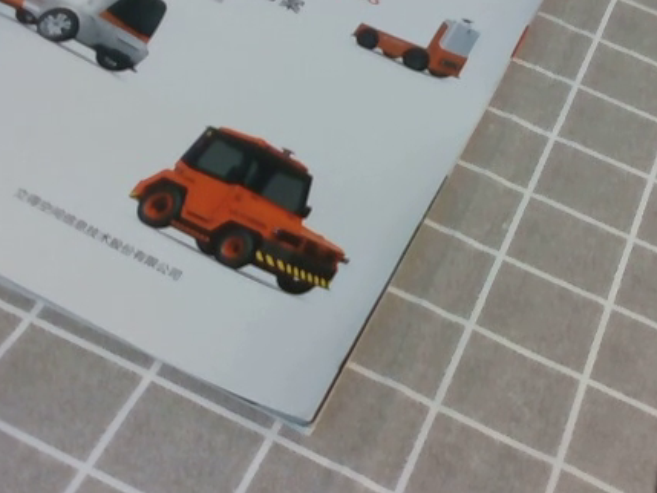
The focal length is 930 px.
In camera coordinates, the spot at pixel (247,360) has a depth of 33.6 cm.
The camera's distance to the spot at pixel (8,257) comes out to 34.5 cm.
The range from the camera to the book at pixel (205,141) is 39.3 cm.
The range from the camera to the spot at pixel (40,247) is 35.0 cm.
